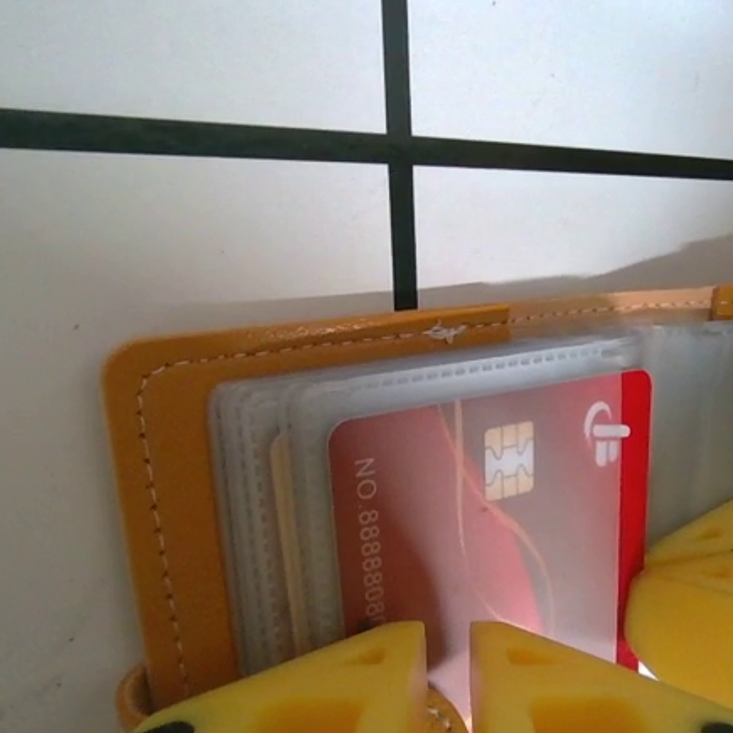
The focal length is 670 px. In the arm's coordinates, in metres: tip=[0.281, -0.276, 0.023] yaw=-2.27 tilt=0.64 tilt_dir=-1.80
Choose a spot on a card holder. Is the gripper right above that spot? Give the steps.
Card holder: pixel (171, 489)
Spot straight below the gripper: (438, 644)
Error right in the picture ≈ -0.033 m
Error up in the picture ≈ 0.027 m
Picture right, in the arm's axes = (cos(yaw), sin(yaw)) = (cos(-2.27), sin(-2.27)) = (-0.644, -0.765)
Picture up, in the arm's axes = (-sin(yaw), cos(yaw)) = (0.765, -0.644)
Move = error right × picture right + error up × picture up = -0.033 × (-0.644, -0.765) + 0.027 × (0.765, -0.644) = (0.042, 0.008) m
Target = tip + move = (0.281, -0.276) + (0.042, 0.008) = (0.323, -0.268) m
Length of the move = √(0.042² + 0.008²) = 0.043 m
Lined up (within 0.02 m)? 0.043 ≥ 0.02, so no
